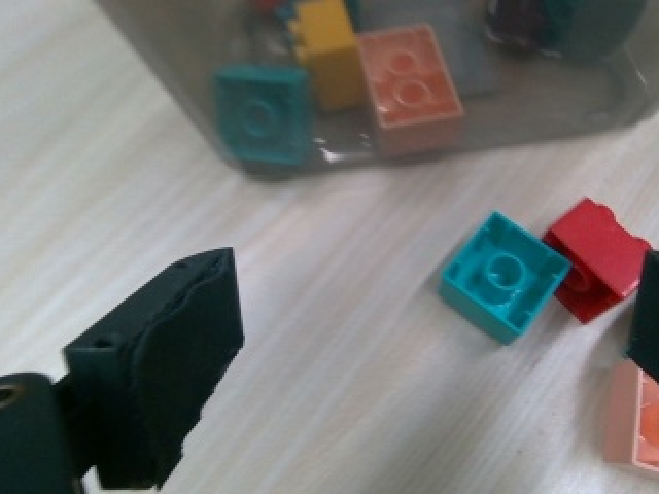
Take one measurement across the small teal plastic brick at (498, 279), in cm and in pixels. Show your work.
Actual size ≈ 3.6 cm
Endpoints: (468, 320), (531, 236)
Apparent size = √((531 − 468)² + (320 − 236)²) = 105 px
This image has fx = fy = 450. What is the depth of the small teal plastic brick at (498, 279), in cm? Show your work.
Distance from the camera = focal length × actual size ÷ apparent size = 450 × 3.6 ÷ 105 = 15.4 cm
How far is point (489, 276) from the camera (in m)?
0.15
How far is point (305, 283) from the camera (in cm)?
17.1
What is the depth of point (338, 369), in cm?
15.8
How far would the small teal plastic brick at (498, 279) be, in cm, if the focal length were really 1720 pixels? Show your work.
Distance from the camera = focal length × actual size ÷ apparent size = 1720 × 3.6 ÷ 105 = 59.0 cm
